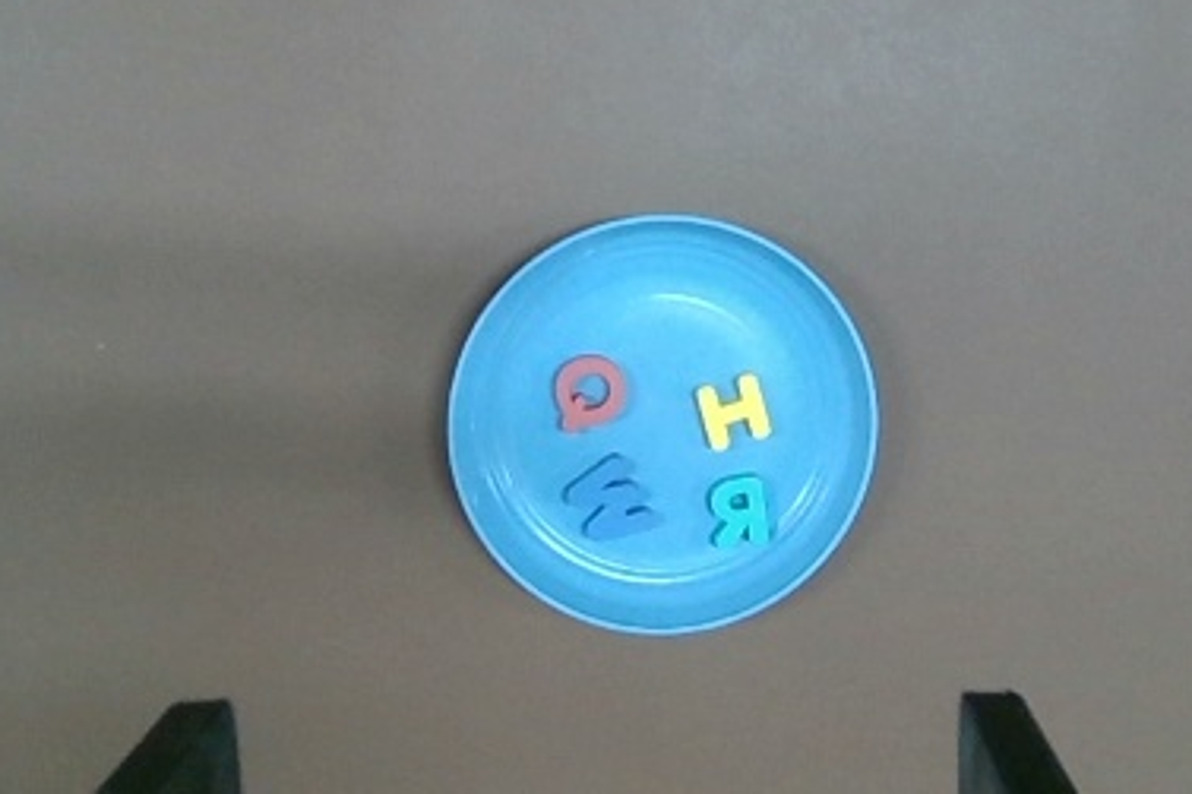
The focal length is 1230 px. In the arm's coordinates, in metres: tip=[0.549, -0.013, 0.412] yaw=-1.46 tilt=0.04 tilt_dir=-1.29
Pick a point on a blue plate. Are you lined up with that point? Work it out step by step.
Blue plate: at (662, 295)
Spot straight below the gripper: (615, 301)
Offset right in the image ≈ 0.021 m
Offset up in the image ≈ 0.002 m
Image right, in the arm's axes = (cos(yaw), sin(yaw)) = (cos(-1.46), sin(-1.46)) = (0.111, -0.994)
Image up, in the arm's axes = (-sin(yaw), cos(yaw)) = (0.994, 0.111)
Move = offset right * image right + offset up * image up = 0.021 * (0.111, -0.994) + 0.002 * (0.994, 0.111) = (0.004, -0.021) m
New position = tip + move = (0.549, -0.013) + (0.004, -0.021) = (0.553, -0.034) m
Length of the move = sqrt(0.004^2 + (-0.021)^2) = 0.021 m
Lined up (within 0.02 m)? 0.021 >= 0.02, so no
